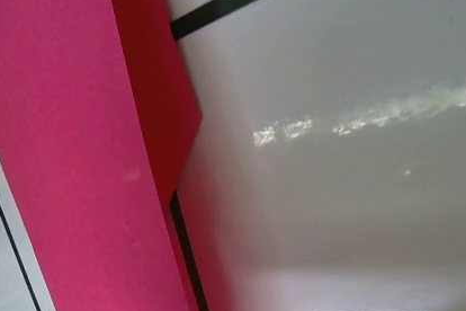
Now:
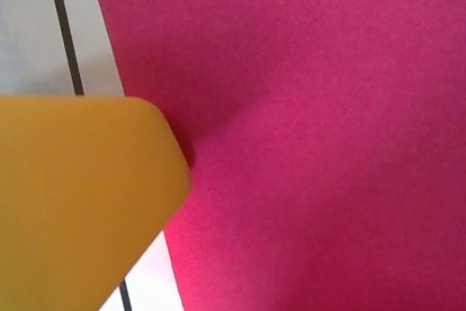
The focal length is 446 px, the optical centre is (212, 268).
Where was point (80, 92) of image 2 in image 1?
out of view
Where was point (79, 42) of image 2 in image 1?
out of view
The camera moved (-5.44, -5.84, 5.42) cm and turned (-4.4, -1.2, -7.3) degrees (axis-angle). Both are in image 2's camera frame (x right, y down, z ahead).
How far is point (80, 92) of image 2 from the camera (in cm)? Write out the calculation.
In image 1: out of view, so can't triangulate
Depth ~ 10.8 cm
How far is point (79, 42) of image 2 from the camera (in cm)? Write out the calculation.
In image 1: out of view, so can't triangulate
Depth ~ 10.1 cm
